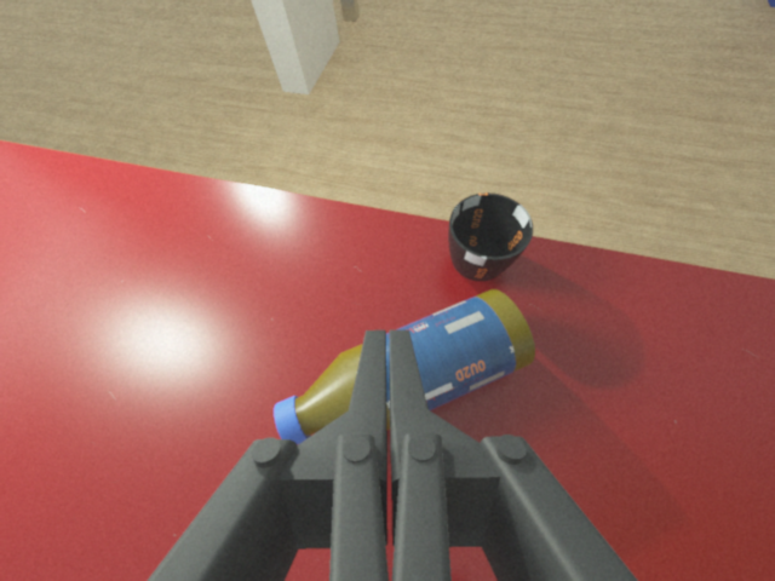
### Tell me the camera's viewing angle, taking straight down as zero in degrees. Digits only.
26

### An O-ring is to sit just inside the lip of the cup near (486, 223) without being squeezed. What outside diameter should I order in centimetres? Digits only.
6.1

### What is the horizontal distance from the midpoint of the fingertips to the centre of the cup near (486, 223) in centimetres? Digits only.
15.3

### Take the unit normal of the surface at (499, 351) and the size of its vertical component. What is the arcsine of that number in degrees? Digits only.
56

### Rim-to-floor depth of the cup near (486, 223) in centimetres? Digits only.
4.9

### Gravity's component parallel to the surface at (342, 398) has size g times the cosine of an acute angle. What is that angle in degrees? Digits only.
62

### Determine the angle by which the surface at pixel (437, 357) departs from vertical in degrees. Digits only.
80

